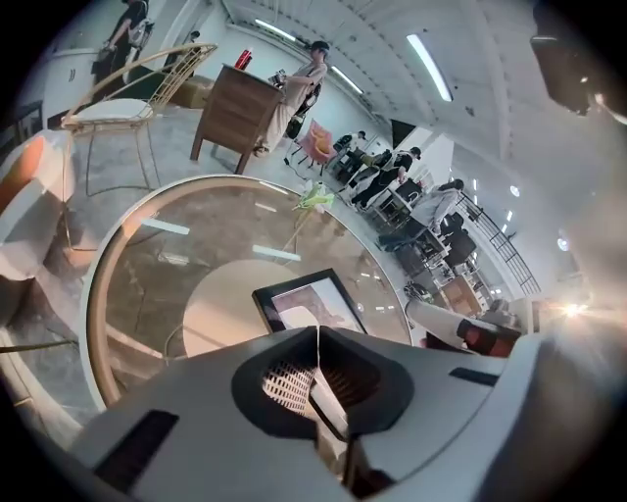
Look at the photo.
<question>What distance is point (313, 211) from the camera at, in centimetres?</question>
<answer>~41 centimetres.</answer>
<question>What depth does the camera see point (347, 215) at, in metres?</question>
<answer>~2.18 metres.</answer>
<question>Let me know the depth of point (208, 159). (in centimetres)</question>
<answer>~98 centimetres.</answer>
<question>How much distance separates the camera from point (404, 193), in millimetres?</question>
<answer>~2778 millimetres.</answer>
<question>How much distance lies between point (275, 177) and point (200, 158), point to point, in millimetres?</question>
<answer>~781 millimetres.</answer>
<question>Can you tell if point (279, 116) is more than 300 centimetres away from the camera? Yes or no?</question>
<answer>No.</answer>
